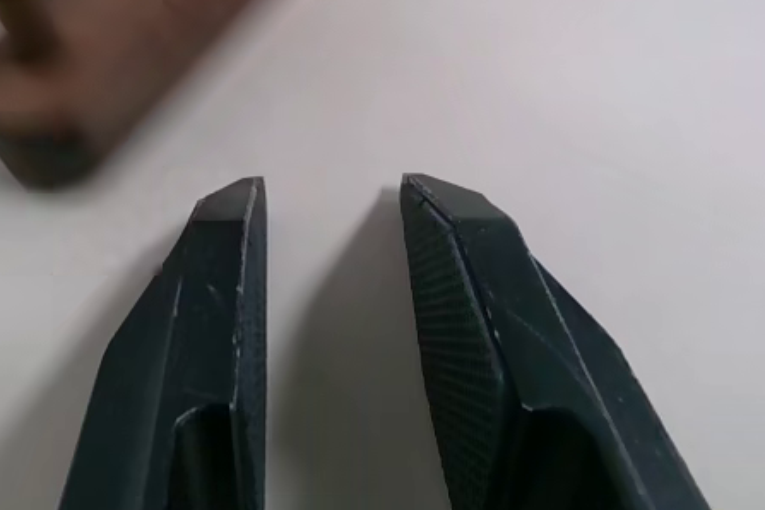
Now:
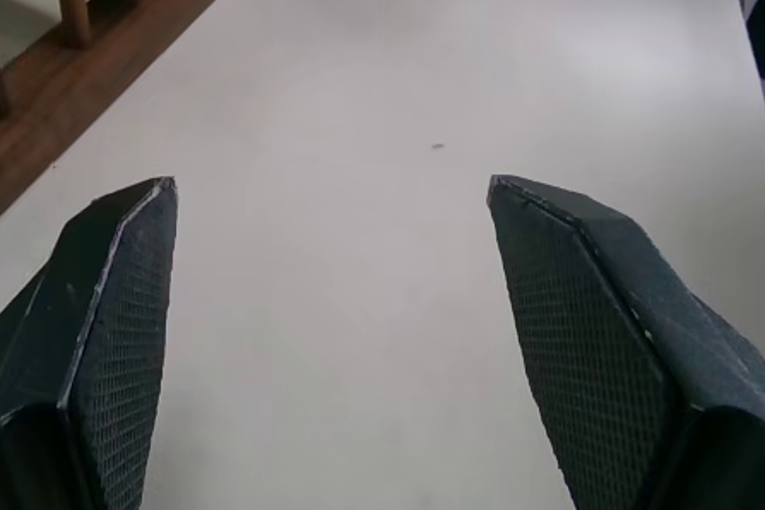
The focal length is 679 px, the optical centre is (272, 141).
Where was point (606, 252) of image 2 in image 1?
on the gripper
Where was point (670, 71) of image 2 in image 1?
out of view
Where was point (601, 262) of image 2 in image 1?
on the gripper
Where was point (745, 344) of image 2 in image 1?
on the gripper
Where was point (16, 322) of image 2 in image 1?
on the gripper
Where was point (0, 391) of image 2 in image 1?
on the gripper
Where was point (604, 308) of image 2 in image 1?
on the gripper
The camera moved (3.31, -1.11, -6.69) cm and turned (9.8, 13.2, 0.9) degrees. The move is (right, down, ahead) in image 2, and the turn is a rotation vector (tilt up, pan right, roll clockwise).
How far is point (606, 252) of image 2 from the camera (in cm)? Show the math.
Same point in image 1: it moves with the camera, so can't triangulate
Depth ≈ 7.2 cm
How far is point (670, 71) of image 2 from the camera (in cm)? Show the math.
Same point in image 1: out of view, so can't triangulate
Depth ≈ 26.4 cm
